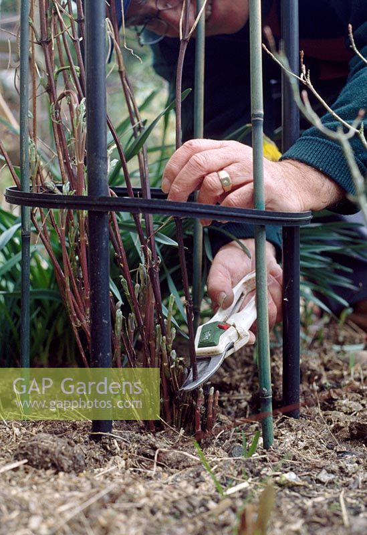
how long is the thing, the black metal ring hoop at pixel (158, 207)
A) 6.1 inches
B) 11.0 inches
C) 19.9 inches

B) 11.0 inches

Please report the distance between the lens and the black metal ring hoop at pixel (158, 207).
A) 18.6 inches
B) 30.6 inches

B) 30.6 inches

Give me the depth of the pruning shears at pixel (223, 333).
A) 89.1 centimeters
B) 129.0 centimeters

A) 89.1 centimeters

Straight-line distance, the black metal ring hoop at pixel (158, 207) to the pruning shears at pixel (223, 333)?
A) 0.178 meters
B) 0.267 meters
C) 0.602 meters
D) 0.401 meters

A) 0.178 meters

